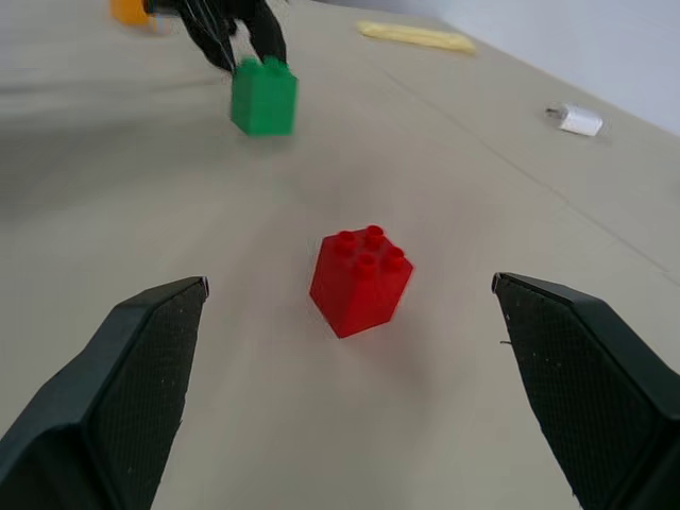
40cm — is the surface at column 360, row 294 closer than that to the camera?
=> yes
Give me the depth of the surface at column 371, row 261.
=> 18.1cm
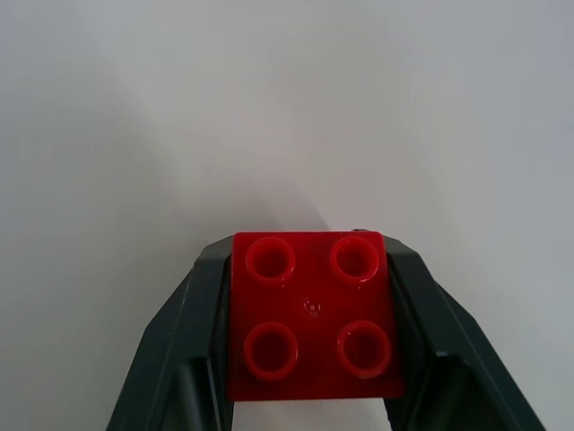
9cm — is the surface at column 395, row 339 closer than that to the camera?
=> yes
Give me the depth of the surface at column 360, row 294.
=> 7.0cm
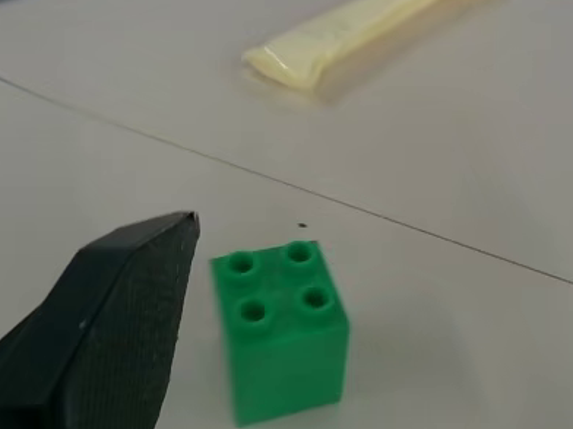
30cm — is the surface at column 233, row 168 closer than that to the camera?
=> yes
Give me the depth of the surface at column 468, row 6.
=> 36.5cm
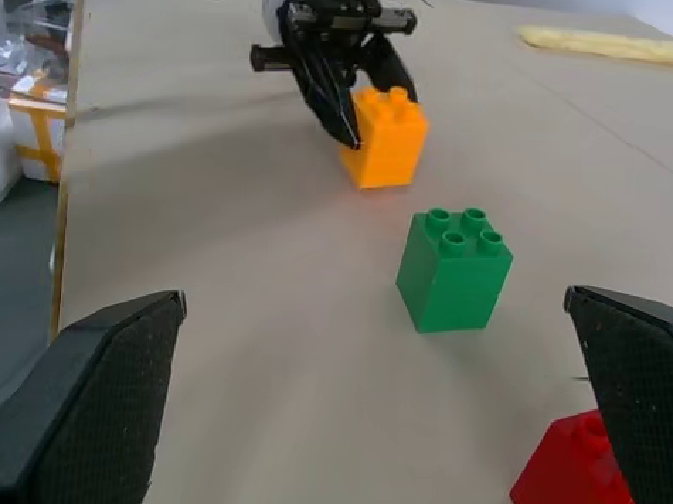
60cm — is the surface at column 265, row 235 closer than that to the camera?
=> yes
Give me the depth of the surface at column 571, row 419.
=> 15.2cm
